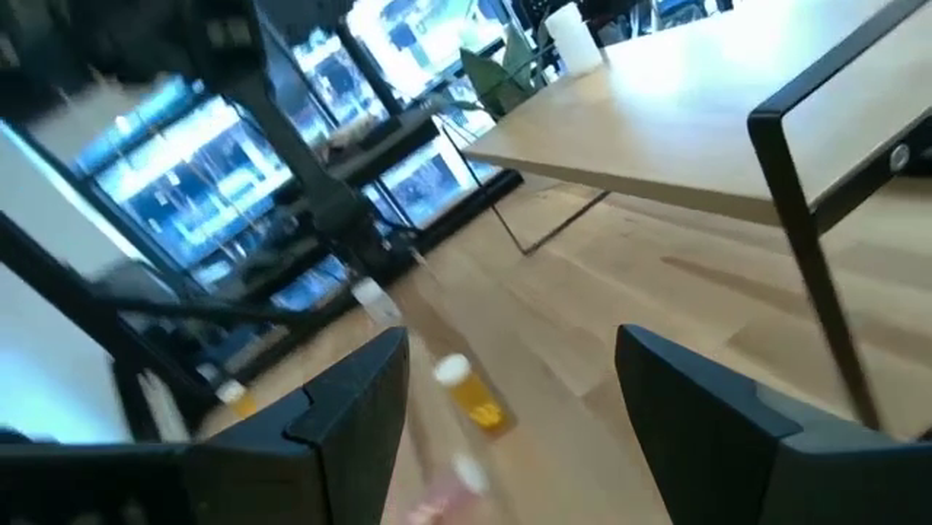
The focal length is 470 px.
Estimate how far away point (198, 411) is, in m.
0.723
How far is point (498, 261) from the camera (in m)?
0.592
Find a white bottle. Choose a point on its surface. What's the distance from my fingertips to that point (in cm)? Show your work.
Where the fingertips would meet: pixel (520, 344), depth ≈ 10.9 cm
White bottle: pixel (577, 48), depth ≈ 44.7 cm
Ahead = object depth - fingertip depth = 44.7 - 10.9 = 33.8 cm
Right of the fingertips ≈ 8.7 cm
Down from the fingertips ≈ -22.3 cm
Total distance = sqrt(ahead^2 + right^2 + down^2) = sqrt(33.8^2 + 8.7^2 + (-22.3)^2) = 41.4 cm
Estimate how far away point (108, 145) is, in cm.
292.5
